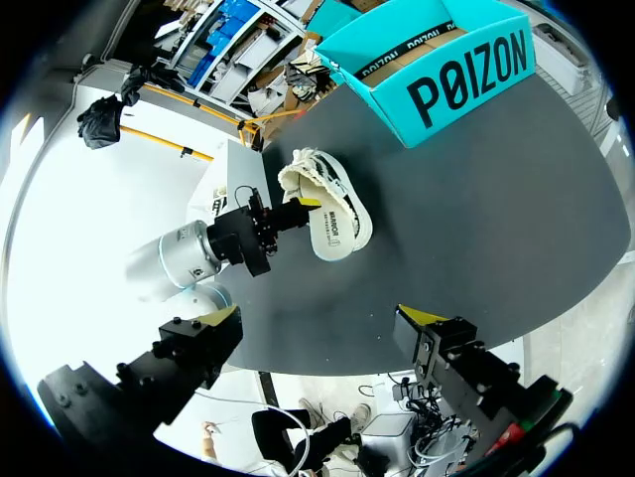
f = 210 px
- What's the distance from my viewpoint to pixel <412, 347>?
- 9 centimetres
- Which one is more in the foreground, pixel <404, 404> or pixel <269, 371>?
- Pixel <269, 371>
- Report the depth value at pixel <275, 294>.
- 49 centimetres
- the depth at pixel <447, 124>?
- 28 centimetres
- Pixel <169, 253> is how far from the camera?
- 26 centimetres
